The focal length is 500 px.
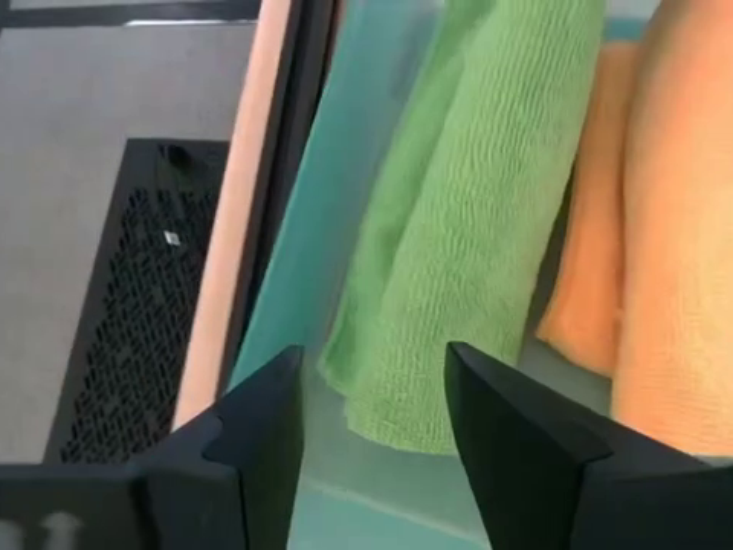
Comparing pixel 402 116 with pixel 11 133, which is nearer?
pixel 402 116

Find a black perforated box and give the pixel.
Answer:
(139, 291)

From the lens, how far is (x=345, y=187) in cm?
20.1

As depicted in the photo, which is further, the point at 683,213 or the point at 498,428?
the point at 683,213

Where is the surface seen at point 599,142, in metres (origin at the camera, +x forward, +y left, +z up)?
(0.189, -0.085, 0.049)

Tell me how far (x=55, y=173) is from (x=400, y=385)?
1.343 m

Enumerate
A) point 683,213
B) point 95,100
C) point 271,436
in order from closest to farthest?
point 271,436 → point 683,213 → point 95,100

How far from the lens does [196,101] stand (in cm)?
118.4

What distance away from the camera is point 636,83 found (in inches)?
7.24

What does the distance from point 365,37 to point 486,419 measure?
0.557ft

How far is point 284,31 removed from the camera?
0.226 meters

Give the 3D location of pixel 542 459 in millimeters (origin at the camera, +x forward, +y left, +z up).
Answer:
(68, -23, -25)

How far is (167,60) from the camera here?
4.041 feet

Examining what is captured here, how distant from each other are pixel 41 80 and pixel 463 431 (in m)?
1.593

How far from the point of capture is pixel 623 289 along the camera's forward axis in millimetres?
172

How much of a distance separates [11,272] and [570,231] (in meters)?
1.336

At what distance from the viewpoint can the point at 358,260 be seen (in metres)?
0.182

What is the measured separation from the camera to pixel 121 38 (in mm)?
1274
